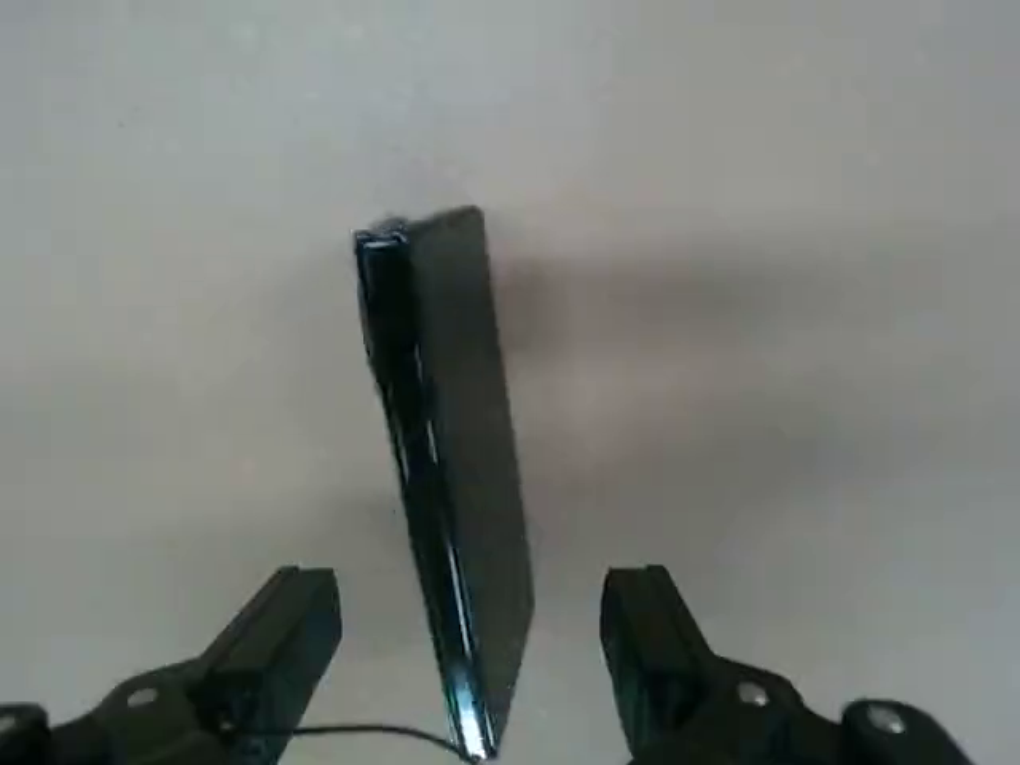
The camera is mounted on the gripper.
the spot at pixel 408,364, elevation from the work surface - 0.079 meters
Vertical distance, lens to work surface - 0.202 meters
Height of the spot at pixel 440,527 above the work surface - 0.079 meters
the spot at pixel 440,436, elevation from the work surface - 0.077 meters
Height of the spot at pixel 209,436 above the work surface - 0.000 meters
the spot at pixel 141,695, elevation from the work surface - 0.135 meters
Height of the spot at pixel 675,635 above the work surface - 0.114 meters
